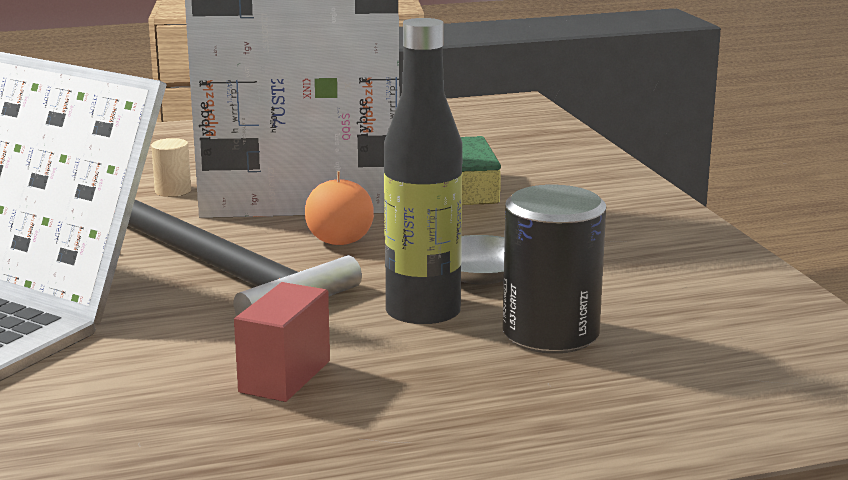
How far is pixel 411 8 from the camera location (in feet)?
8.91

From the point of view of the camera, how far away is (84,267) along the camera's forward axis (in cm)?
104.6

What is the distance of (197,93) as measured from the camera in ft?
4.04

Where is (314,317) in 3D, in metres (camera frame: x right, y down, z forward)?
(-0.077, 0.055, 0.958)

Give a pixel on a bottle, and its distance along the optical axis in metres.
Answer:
(423,187), 1.014 metres

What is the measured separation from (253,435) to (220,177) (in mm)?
419

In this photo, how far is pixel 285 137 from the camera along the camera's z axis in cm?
125.2

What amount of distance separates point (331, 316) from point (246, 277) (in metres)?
0.09

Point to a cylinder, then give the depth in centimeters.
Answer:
(171, 167), 131.9 centimeters

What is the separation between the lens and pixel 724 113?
14.086ft

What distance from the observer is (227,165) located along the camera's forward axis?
1258mm

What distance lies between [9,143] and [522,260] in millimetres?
438

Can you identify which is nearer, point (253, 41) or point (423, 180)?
point (423, 180)

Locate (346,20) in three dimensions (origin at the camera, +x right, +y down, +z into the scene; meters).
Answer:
(-0.070, -0.197, 1.216)

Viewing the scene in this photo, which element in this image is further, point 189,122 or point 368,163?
point 189,122

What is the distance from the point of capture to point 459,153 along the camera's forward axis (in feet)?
3.36

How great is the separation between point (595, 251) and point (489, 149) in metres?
0.37

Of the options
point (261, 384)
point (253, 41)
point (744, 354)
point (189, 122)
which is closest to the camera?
point (261, 384)

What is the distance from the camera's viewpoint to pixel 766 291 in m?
1.11
